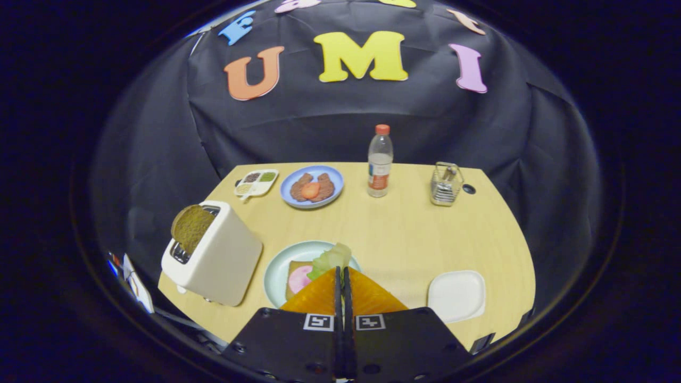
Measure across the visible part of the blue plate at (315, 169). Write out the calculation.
True span: about 20.8 cm
Edge pixels: (281, 194), (343, 179)
Span in the image = sqrt((343 - 281)^2 + (194 - 179)^2) = 64 px
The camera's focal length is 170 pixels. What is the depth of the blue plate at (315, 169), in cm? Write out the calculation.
Distance = focal length * true span / span in the image = 170 * 20.8 / 64 = 55.2 cm
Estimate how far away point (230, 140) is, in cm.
71.3
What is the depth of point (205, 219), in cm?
23.1
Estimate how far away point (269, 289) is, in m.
0.271
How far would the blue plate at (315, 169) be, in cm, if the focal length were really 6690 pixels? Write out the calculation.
Distance = focal length * true span / span in the image = 6690 * 20.8 / 64 = 2174.2 cm
